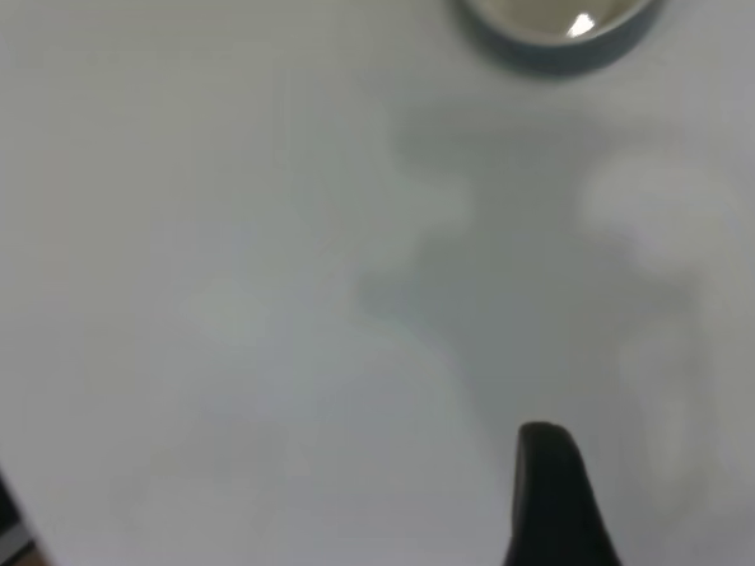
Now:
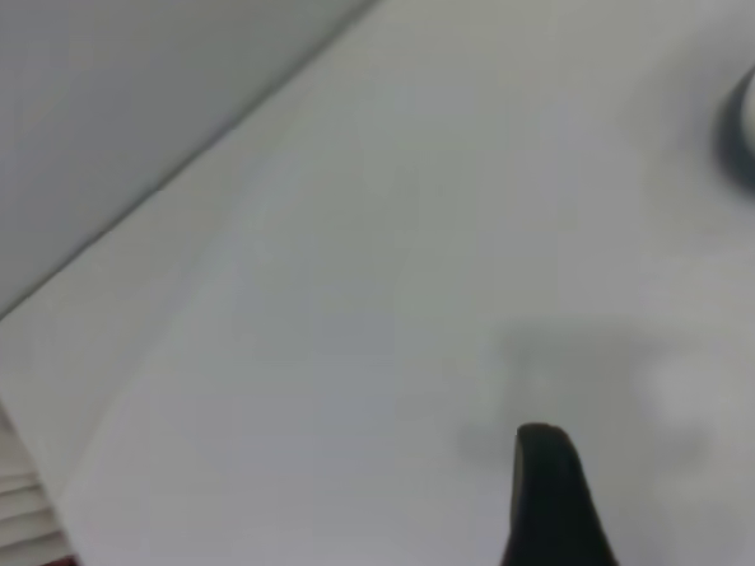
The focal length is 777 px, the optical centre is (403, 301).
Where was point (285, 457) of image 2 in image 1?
[218, 80]
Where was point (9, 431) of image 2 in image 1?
out of view
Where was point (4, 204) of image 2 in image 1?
out of view
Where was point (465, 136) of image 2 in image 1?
out of view
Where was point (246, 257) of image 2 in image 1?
out of view
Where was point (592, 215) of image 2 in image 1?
out of view
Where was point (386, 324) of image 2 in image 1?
out of view
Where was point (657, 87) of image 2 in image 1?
out of view
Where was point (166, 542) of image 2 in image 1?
[12, 178]
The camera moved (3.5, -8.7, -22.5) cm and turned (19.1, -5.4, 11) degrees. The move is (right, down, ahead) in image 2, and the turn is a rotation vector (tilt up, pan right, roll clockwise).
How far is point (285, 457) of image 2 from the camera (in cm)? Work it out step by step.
Match in image 1: (218, 80)
Lens distortion: small
Without the rotation = (218, 80) rotated by (-19.1, 5.4, -11) degrees = (286, 375)
Disparity in y = 375 - 457 = -82 px
Pixels from centre = 375 - 301 = 74 px
Depth = (focal length * move down - pixels from centre * move ahead) / disparity = (777 * (-8.7) - 74 * (-22.5)) / (-82) = (-6759.9 - (-1665)) / (-82) = -5094.9 / (-82) = 62.1 cm
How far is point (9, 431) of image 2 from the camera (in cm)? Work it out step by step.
Match in image 1: out of view, so can't triangulate
Estimated depth: about 71.1 cm
